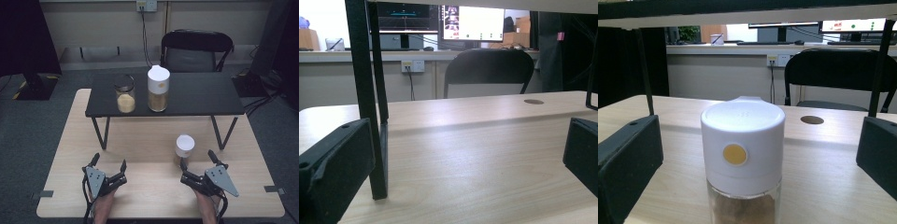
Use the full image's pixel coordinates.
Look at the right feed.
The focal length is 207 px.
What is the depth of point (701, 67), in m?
1.698
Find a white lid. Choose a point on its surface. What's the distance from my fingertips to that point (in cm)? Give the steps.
Where the fingertips would meet: at (756, 121), depth ~ 11.2 cm
White lid: at (743, 157), depth ~ 12.5 cm
Ahead = object depth - fingertip depth = 12.5 - 11.2 = 1.3 cm
Right of the fingertips ~ -0.6 cm
Down from the fingertips ~ 2.2 cm
Distance = sqrt(ahead**2 + right**2 + down**2) = sqrt(1.3**2 + (-0.6)**2 + 2.2**2) = 2.6 cm
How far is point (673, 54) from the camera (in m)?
1.730
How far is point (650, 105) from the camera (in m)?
0.485
